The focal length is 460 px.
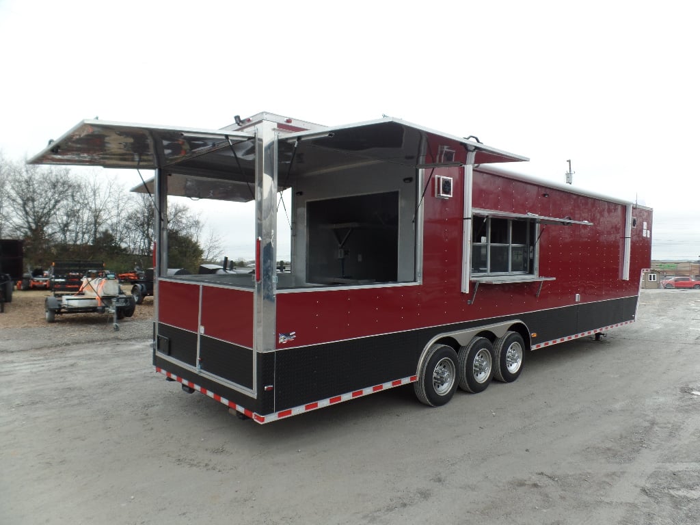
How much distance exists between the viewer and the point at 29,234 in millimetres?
25500

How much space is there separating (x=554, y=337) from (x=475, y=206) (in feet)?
9.87

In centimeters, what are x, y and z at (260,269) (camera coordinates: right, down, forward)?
(-75, 6, 386)

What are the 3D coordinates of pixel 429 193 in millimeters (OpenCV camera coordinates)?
(912, -795, 5246)

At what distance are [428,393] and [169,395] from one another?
320cm

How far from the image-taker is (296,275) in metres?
7.13

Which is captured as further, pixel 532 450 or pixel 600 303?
pixel 600 303

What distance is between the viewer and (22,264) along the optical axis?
651 inches

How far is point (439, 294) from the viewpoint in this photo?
5.36m

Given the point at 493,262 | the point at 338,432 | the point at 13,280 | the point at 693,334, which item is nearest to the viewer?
the point at 338,432

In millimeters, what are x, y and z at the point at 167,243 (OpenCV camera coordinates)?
(-2283, -243, 5719)

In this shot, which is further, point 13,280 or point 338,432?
point 13,280

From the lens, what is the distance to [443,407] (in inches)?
214

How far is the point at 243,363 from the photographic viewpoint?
408cm

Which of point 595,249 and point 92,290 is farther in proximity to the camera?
point 92,290

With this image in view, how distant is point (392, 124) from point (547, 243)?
467cm

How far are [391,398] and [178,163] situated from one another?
12.4ft

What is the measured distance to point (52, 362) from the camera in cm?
752

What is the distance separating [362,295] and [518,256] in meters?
3.43

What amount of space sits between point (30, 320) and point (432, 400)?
11546 mm

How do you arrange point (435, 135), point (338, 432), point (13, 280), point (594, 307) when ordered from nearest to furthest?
point (435, 135)
point (338, 432)
point (594, 307)
point (13, 280)

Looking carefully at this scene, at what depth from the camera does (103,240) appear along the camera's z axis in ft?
89.0

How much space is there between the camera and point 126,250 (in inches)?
1086
